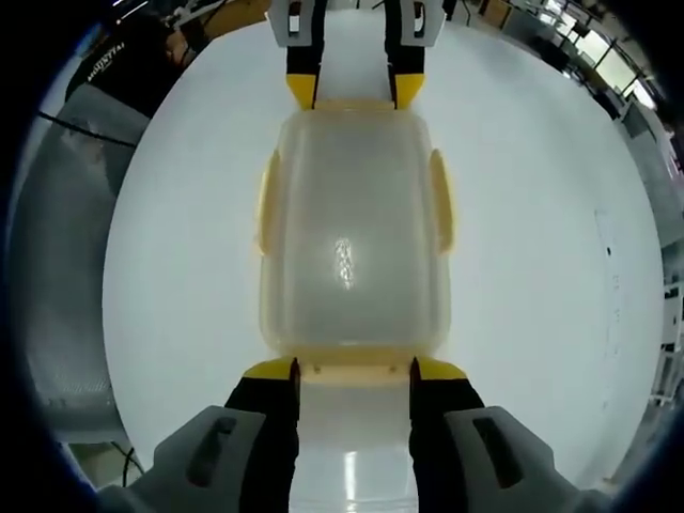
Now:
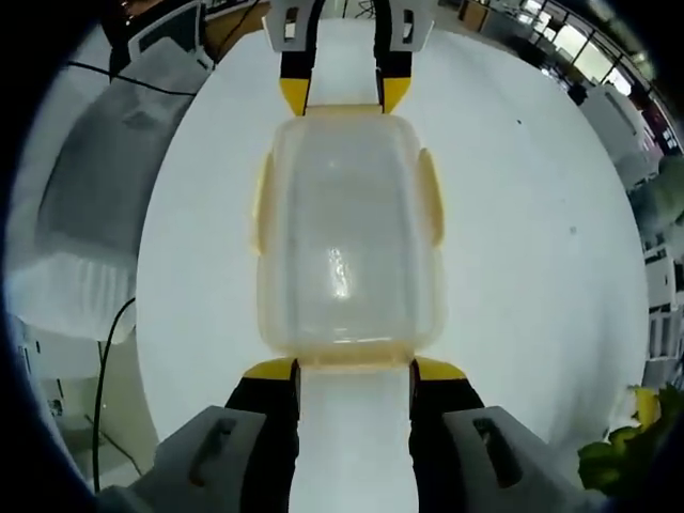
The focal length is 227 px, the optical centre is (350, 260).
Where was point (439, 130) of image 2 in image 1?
[516, 344]
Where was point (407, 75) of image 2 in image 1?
moved
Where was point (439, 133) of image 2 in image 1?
[514, 350]
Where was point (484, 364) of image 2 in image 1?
out of view
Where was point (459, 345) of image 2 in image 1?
out of view
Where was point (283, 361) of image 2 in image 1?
on the gripper
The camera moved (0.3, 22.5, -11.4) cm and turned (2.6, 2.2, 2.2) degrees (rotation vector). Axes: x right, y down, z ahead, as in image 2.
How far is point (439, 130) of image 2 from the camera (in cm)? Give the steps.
Same point in image 1: (516, 344)
Lens distortion: too large to triangulate
Depth by eye ≈ 23.6 cm
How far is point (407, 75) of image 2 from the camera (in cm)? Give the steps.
Same point in image 1: it moved, so can't triangulate
Depth by eye ≈ 11.6 cm
